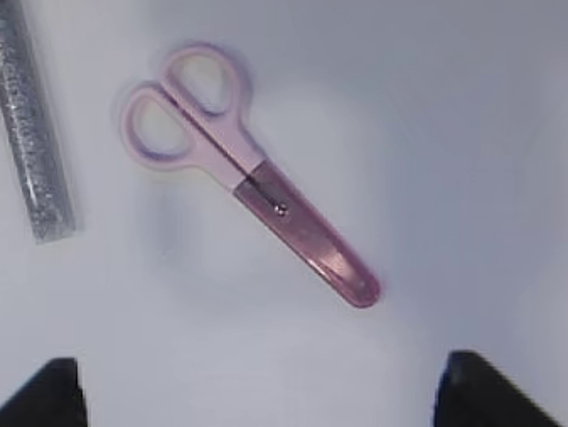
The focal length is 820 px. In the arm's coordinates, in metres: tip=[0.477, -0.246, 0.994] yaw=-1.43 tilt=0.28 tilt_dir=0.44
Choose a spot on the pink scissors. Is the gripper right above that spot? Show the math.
Pink scissors: at (246, 172)
Where the gripper would land: (290, 187)
Offset right in the image ≈ -0.016 m
Offset up in the image ≈ 0.006 m
Image right, in the arm's axes = (cos(yaw), sin(yaw)) = (cos(-1.43), sin(-1.43)) = (0.140, -0.990)
Image up, in the arm's axes = (-sin(yaw), cos(yaw)) = (0.990, 0.140)
Move = offset right × image right + offset up × image up = -0.016 × (0.140, -0.990) + 0.006 × (0.990, 0.140) = (0.004, 0.017) m
Target = tip + move = (0.477, -0.246) + (0.004, 0.017) = (0.481, -0.229) m
Length of the move = √(0.004² + 0.017²) = 0.017 m
Lined up (within 0.02 m)? 0.017 < 0.02, so yes
